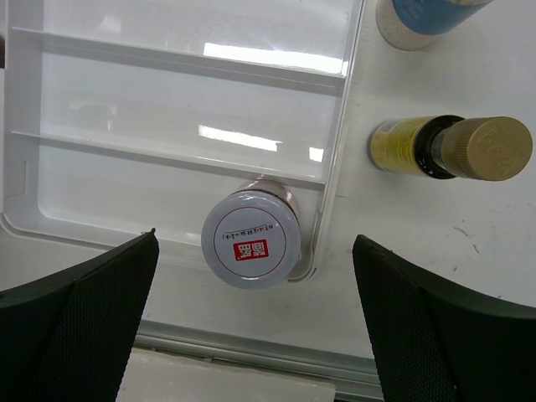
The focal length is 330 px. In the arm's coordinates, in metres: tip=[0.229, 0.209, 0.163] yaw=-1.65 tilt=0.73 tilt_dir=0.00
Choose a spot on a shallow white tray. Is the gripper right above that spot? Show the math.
Shallow white tray: at (147, 108)
Spot straight below the gripper: (263, 221)
Error right in the image ≈ -0.112 m
Error up in the image ≈ 0.078 m
Image right, in the arm's axes = (cos(yaw), sin(yaw)) = (cos(-1.65), sin(-1.65)) = (-0.079, -0.997)
Image up, in the arm's axes = (-sin(yaw), cos(yaw)) = (0.997, -0.079)
Move = error right × image right + error up × image up = -0.112 × (-0.079, -0.997) + 0.078 × (0.997, -0.079) = (0.087, 0.106) m
Goal = tip + move = (0.229, 0.209) + (0.087, 0.106) = (0.316, 0.315) m
Length of the move = √(0.087² + 0.106²) = 0.137 m
Lined up (within 0.02 m)? 0.137 ≥ 0.02, so no
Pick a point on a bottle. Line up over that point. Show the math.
Bottle: at (441, 146)
Spot straight below the gripper: (263, 221)
Error right in the image ≈ 0.090 m
Error up in the image ≈ 0.043 m
Image right, in the arm's axes = (cos(yaw), sin(yaw)) = (cos(-1.65), sin(-1.65)) = (-0.079, -0.997)
Image up, in the arm's axes = (-sin(yaw), cos(yaw)) = (0.997, -0.079)
Move = error right × image right + error up × image up = 0.090 × (-0.079, -0.997) + 0.043 × (0.997, -0.079) = (0.036, -0.093) m
Goal = tip + move = (0.229, 0.209) + (0.036, -0.093) = (0.265, 0.116) m
Length of the move = √(0.036² + (-0.093)²) = 0.100 m
Lined up before the move (within 0.02 m)? 0.100 ≥ 0.02, so no
